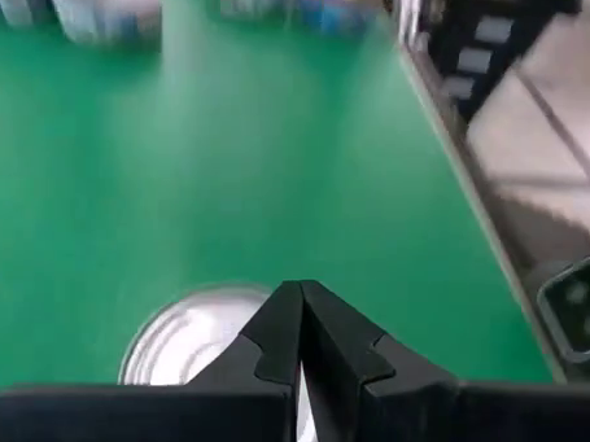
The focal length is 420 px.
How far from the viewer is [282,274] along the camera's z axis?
0.227 meters

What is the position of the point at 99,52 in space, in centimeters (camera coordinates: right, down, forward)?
(-14.7, -12.6, 30.5)

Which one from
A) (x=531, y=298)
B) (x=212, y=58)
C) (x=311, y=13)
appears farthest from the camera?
(x=311, y=13)

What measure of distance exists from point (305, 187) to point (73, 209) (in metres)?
0.137

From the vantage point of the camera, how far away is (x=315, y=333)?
82 mm

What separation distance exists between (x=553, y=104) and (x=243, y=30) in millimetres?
1978

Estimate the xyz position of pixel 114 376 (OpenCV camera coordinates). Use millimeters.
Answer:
(-78, 67, 175)

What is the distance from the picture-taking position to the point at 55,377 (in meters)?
0.168

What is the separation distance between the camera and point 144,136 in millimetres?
265

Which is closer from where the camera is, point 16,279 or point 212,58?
point 16,279

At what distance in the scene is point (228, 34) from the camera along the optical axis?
0.360 m

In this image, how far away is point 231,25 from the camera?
1.214 feet

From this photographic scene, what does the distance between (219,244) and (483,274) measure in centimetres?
16.0

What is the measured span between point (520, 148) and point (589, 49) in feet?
3.899

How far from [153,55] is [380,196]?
0.203 metres

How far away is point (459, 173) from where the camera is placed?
0.317 meters

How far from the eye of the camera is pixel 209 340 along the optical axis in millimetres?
194

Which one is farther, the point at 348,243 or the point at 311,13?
the point at 311,13

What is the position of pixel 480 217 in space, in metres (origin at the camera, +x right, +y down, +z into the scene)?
(0.124, -0.002, 0.291)

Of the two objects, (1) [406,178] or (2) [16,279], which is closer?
(2) [16,279]

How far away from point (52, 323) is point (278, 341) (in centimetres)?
15.6

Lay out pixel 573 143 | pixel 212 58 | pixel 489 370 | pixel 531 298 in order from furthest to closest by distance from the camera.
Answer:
pixel 573 143 → pixel 212 58 → pixel 531 298 → pixel 489 370

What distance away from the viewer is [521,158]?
5.328 feet
